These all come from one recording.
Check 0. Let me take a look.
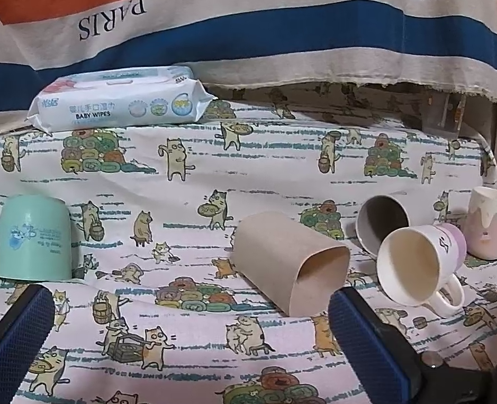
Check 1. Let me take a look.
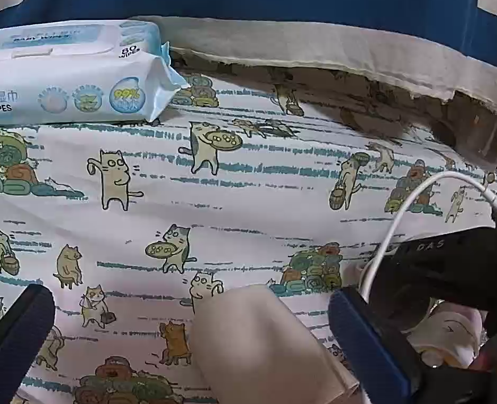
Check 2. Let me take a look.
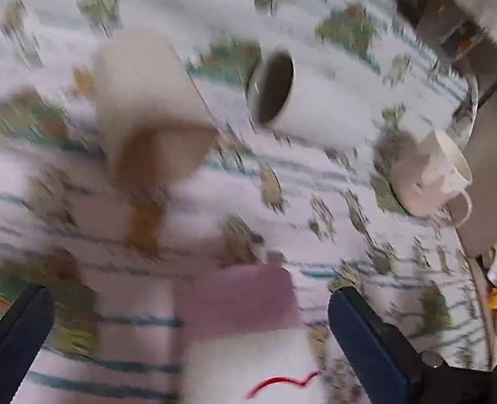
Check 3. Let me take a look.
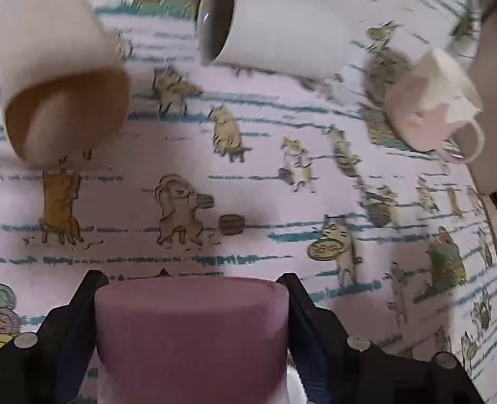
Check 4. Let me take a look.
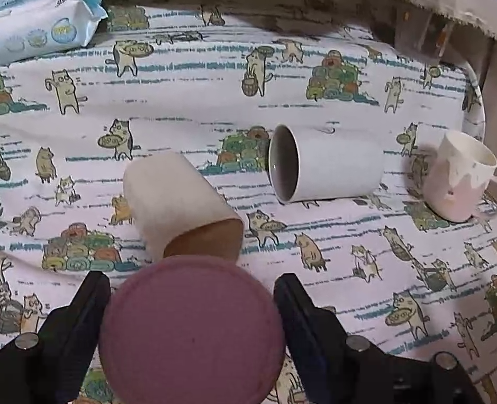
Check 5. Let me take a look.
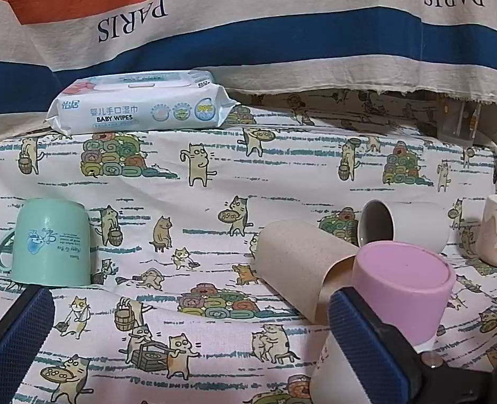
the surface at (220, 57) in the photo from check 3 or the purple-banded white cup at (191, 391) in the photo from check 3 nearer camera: The purple-banded white cup at (191, 391) in the photo from check 3
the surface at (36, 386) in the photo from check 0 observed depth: 0.17 m
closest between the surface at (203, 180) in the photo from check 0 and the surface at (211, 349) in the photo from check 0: The surface at (211, 349) in the photo from check 0
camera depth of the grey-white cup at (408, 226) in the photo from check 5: 0.36 m
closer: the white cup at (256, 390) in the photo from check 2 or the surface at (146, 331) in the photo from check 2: The white cup at (256, 390) in the photo from check 2
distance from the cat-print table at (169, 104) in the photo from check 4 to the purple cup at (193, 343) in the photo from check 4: 0.28 m
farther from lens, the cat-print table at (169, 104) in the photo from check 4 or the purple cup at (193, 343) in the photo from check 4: The cat-print table
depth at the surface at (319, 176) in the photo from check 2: 0.33 m
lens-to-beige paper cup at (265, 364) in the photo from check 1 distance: 0.17 m
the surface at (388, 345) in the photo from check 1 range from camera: 0.08 m
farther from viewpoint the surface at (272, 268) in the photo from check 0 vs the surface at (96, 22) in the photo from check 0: The surface at (96, 22) in the photo from check 0
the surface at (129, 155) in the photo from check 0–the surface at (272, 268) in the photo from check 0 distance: 0.21 m
